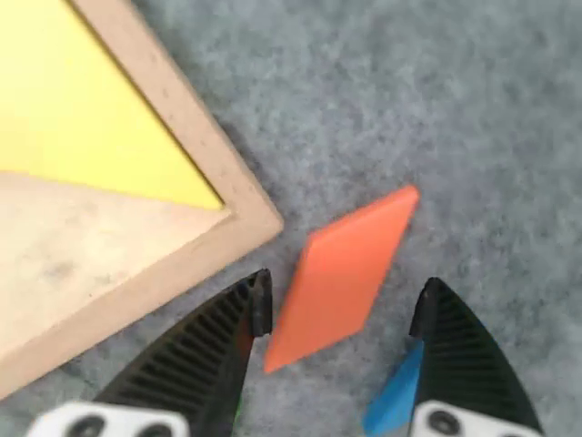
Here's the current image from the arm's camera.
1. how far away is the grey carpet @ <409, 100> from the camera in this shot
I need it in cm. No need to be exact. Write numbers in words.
twelve centimetres
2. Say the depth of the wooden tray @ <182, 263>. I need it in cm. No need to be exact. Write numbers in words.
twelve centimetres
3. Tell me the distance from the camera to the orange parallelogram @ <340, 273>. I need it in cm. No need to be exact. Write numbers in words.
twelve centimetres
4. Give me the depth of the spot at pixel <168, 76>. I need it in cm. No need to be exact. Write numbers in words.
ten centimetres
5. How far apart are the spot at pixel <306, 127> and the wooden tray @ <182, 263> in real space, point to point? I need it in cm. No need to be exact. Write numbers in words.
five centimetres
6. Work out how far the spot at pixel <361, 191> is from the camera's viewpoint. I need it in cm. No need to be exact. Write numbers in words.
thirteen centimetres
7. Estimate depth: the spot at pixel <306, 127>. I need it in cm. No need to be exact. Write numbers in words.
twelve centimetres
